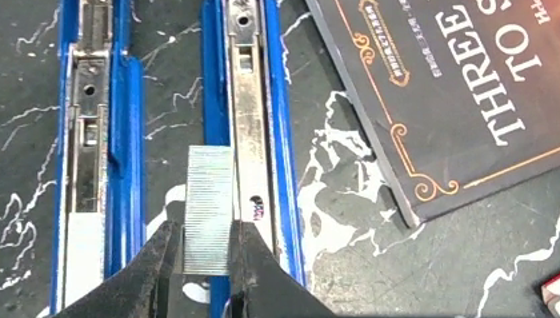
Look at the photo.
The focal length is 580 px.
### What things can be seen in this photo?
There are two blue and metal staplers, a strip of staples held in a gripper, a dark book and part of a red object, all on a marble-patterned surface.

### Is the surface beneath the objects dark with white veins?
Yes, it is a dark surface with white marble-like veins.

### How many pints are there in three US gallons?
There are 24 US pints in three US gallons.

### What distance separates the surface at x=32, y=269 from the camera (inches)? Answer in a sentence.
It's roughly 8.5 in from the lens.

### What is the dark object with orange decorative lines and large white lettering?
A book

